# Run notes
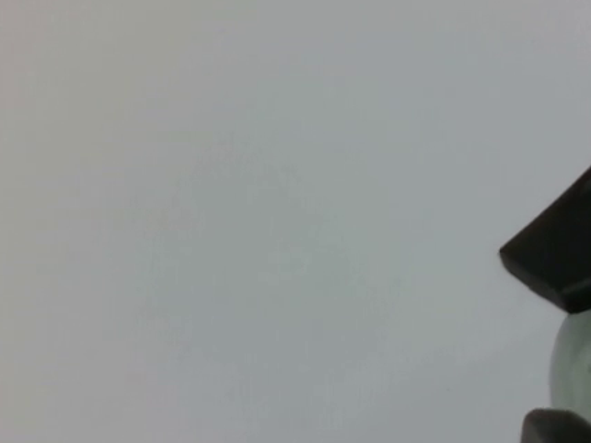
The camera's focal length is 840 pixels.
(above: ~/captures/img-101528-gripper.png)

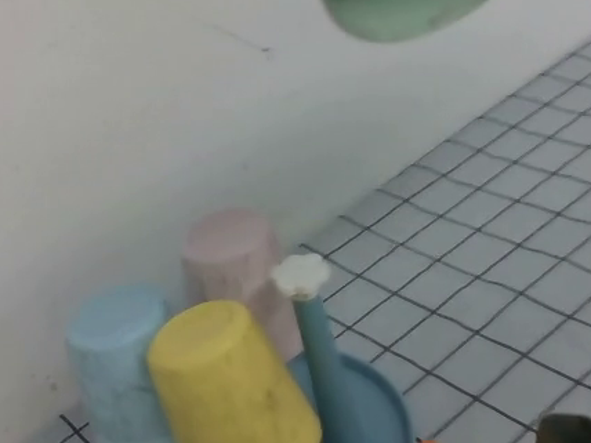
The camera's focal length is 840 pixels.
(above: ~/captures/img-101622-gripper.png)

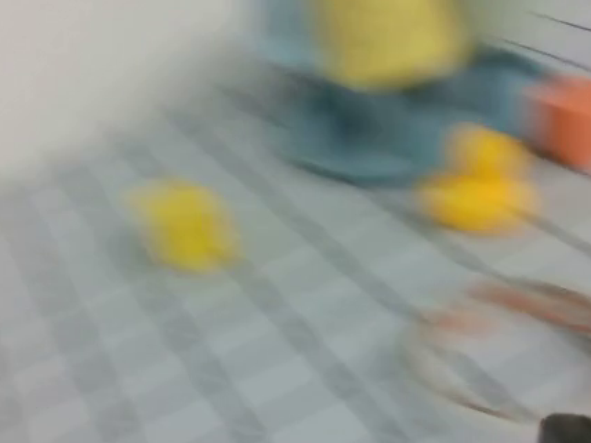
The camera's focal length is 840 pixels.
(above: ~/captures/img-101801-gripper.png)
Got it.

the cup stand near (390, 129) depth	56.8 centimetres
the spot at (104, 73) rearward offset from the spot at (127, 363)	24.3 centimetres
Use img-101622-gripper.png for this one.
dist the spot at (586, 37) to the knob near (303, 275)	69.1 centimetres
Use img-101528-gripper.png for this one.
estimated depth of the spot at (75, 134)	39.9 centimetres
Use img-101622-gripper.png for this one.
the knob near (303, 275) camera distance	50.3 centimetres
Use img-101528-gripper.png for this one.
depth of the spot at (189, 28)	40.0 centimetres
